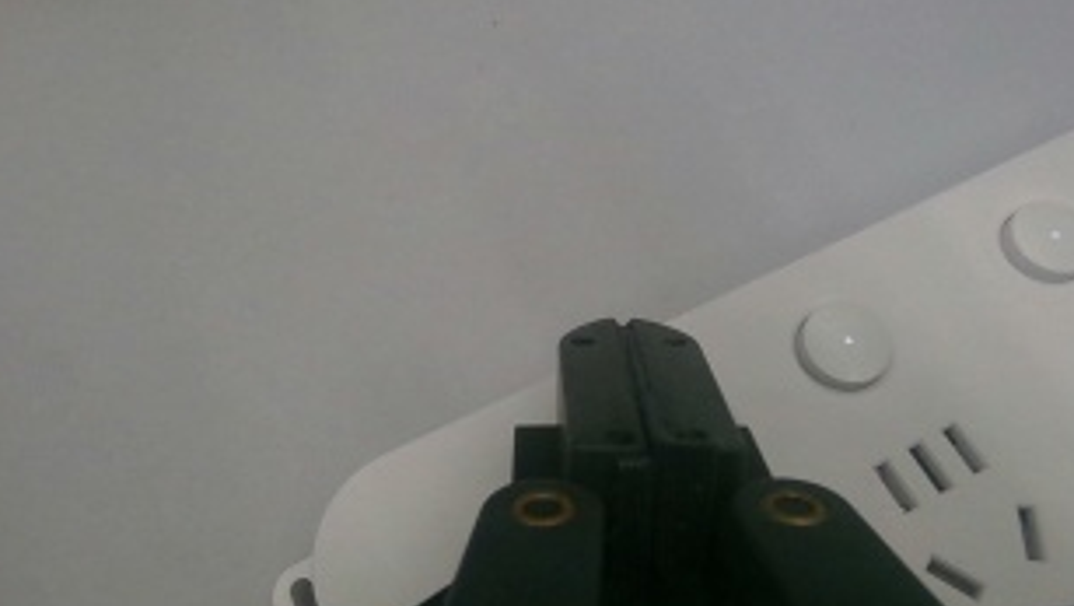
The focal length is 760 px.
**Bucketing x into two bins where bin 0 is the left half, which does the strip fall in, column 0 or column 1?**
column 1

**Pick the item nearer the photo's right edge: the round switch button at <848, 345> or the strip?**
the strip

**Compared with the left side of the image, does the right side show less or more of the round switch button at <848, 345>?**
more

